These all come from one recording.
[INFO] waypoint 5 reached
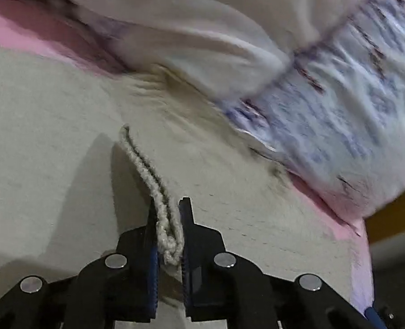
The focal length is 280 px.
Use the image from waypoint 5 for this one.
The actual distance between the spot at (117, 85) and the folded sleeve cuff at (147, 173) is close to 0.080 metres.
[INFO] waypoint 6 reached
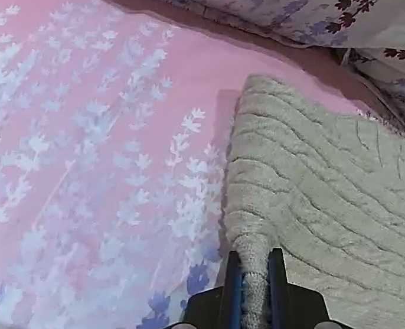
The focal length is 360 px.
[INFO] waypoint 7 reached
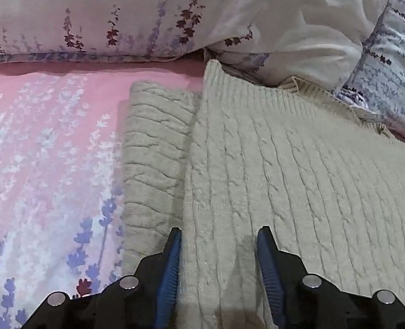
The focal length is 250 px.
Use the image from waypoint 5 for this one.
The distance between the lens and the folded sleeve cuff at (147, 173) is 0.132 metres.
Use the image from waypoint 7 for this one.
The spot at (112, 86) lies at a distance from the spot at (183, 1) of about 0.091 metres.
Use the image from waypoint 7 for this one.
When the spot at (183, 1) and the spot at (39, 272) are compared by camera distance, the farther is the spot at (183, 1).
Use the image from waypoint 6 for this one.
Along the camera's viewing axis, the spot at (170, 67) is 0.170 metres out.
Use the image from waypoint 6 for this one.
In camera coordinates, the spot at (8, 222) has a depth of 0.103 metres.
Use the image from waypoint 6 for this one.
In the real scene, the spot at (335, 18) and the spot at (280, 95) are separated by 0.064 metres, point to point.
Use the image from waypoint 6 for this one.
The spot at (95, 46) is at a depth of 0.158 metres.
